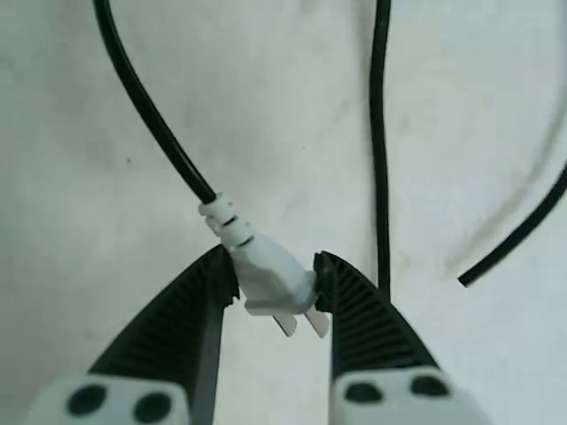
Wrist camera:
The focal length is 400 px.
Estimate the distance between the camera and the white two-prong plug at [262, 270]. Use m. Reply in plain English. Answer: Its depth is about 0.122 meters.
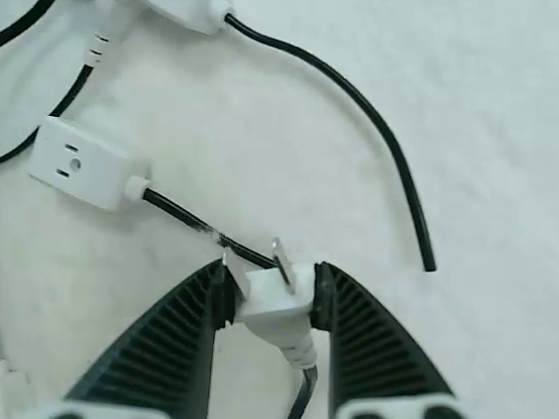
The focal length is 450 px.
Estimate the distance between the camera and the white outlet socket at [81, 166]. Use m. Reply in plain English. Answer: Its depth is about 0.201 meters.
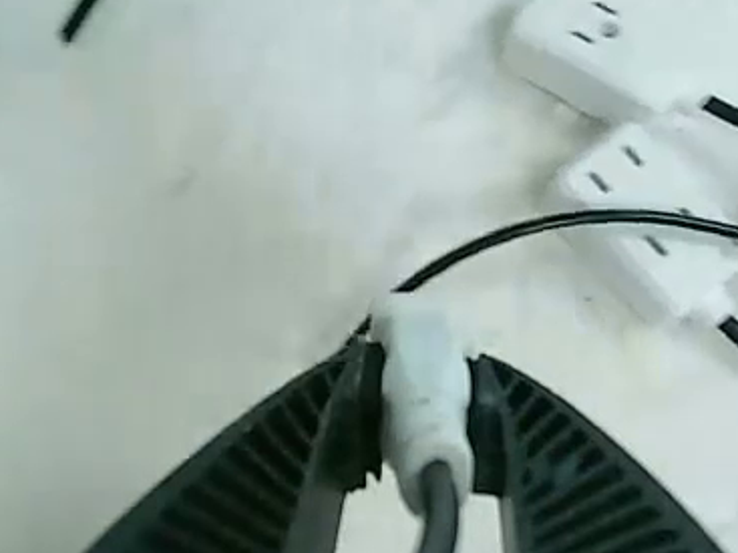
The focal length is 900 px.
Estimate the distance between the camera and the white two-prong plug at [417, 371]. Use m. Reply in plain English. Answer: Its depth is about 0.135 meters.
